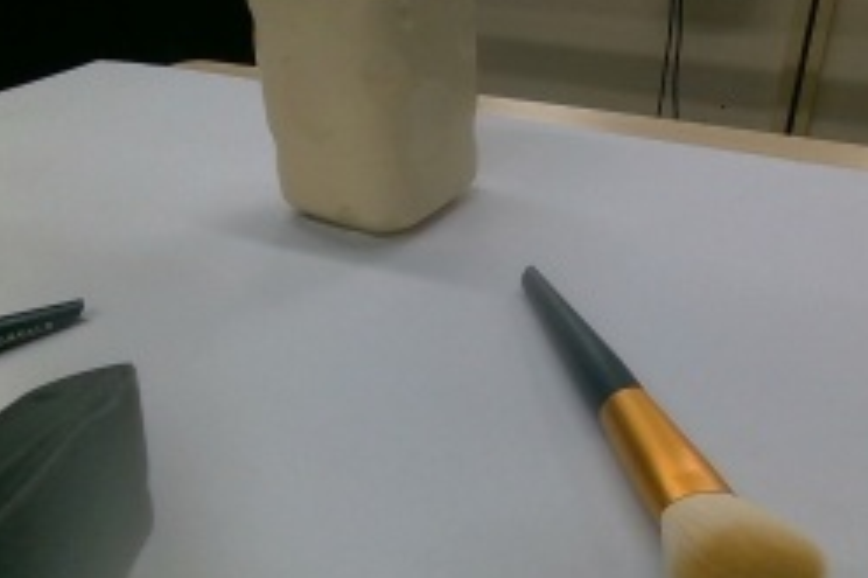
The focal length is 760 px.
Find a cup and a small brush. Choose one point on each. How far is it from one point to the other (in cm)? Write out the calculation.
Cup: at (369, 85), depth ≈ 31.2 cm
Small brush: at (649, 446), depth ≈ 21.0 cm
Gap in the image plane ≈ 15.9 cm
Depth gap = 31.2 - 21.0 = 10.2 cm
Straight-line distance = √(gap in the image plane² + depth gap²) = √(15.9² + 10.2²) = 18.9 cm
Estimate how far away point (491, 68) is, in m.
1.630
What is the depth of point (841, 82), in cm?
134.3
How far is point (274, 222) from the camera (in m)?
0.378
